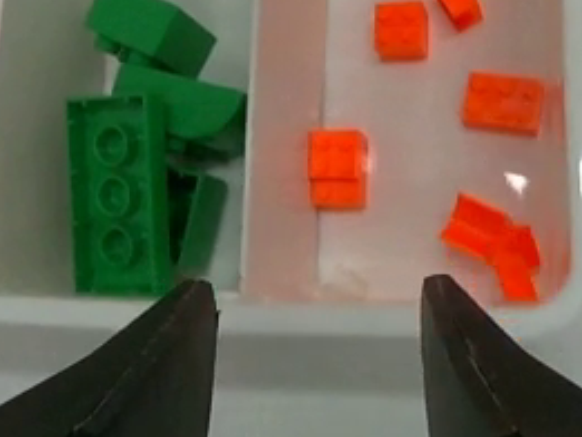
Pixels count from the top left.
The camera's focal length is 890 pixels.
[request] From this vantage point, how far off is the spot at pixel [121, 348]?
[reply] roughly 11.2 centimeters
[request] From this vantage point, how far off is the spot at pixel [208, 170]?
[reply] roughly 30.7 centimeters
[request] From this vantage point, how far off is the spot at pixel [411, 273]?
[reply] roughly 28.5 centimeters
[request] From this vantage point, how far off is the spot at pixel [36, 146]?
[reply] roughly 29.0 centimeters
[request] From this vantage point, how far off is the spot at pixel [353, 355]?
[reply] roughly 29.2 centimeters
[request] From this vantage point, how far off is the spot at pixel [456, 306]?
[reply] roughly 12.6 centimeters
